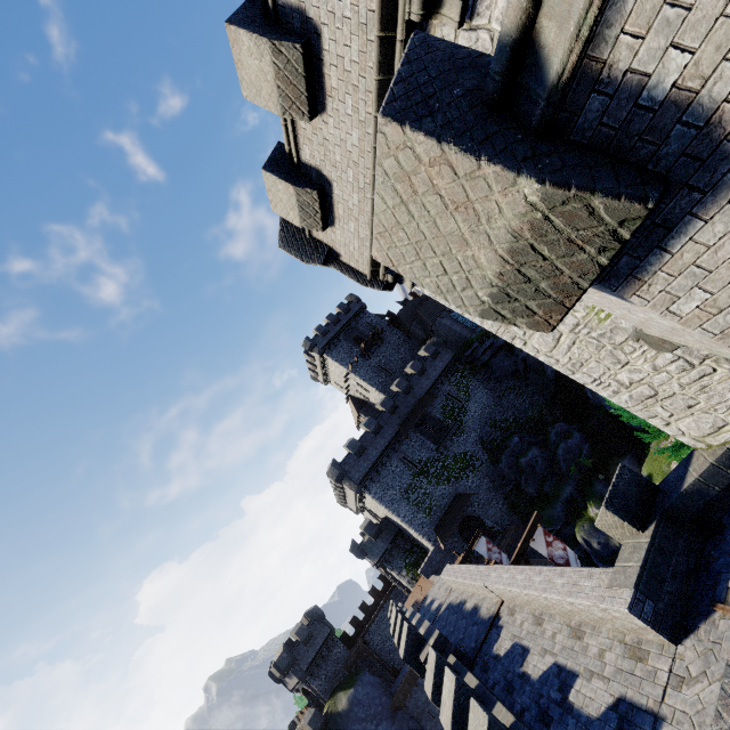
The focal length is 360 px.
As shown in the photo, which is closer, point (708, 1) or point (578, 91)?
point (708, 1)

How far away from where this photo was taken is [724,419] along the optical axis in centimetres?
752

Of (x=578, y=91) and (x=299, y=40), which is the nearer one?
(x=578, y=91)

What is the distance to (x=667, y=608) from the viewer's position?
7.64 meters

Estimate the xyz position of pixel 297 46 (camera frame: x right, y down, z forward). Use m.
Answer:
(-1.25, -5.85, 6.70)

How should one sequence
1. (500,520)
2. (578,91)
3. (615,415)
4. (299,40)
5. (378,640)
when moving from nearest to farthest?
(578,91) < (299,40) < (615,415) < (500,520) < (378,640)

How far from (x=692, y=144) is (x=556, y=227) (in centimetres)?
74

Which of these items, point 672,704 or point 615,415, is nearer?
point 672,704

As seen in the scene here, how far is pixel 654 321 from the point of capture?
3.46m

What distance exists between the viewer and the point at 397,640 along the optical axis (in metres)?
18.9

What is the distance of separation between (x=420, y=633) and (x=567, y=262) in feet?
66.7

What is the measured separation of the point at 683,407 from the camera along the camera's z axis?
7934 mm

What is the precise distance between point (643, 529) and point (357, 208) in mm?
10377

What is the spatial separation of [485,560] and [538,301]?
3540 centimetres

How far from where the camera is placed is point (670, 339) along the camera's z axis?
429cm

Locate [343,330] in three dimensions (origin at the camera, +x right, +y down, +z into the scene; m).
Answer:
(-3.08, -5.08, 53.31)

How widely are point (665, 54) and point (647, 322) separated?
2808 mm

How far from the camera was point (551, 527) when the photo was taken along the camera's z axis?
31.9 meters

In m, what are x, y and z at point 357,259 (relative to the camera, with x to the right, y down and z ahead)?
(-0.22, -3.13, 10.83)

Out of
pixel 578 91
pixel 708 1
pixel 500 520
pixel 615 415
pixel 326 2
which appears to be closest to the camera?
pixel 708 1

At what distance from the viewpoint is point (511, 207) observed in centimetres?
233

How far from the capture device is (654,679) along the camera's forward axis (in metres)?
7.39

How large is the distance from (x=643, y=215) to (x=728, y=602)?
29.5 ft
